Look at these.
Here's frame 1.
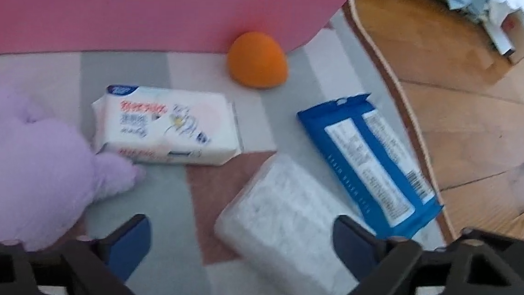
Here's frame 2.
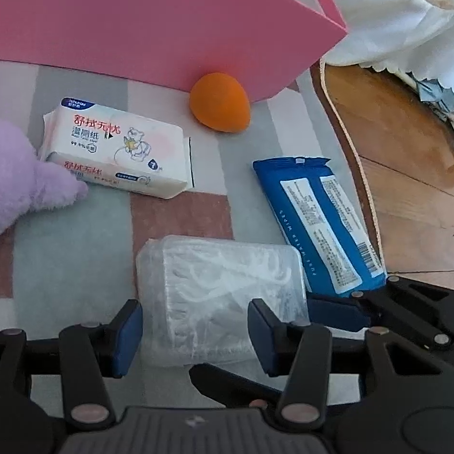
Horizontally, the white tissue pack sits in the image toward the left.
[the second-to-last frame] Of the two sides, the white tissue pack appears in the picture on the left.
